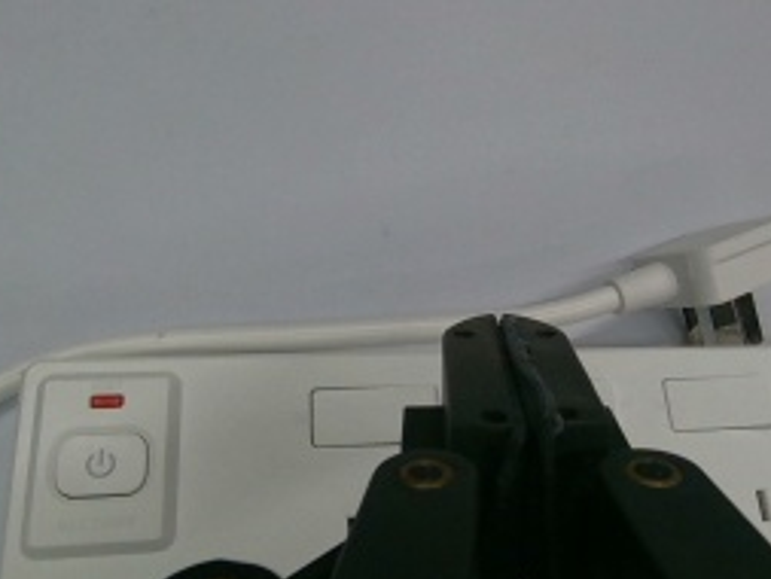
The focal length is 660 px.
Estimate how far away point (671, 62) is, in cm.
24.6
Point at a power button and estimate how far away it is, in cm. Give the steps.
Location: (102, 461)
Opposite edges: (56, 466), (147, 466)
Apparent size = 147 - 56 = 91 px
Real size ≈ 1.8 cm
Distance from the camera = focal length * real size / apparent size = 660 * 1.8 / 91 = 13.1 cm
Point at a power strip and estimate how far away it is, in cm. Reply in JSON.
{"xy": [196, 461], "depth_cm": 14.5}
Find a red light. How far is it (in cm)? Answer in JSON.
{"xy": [102, 400], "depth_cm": 14.3}
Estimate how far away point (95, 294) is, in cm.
18.0
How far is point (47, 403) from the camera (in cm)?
14.1
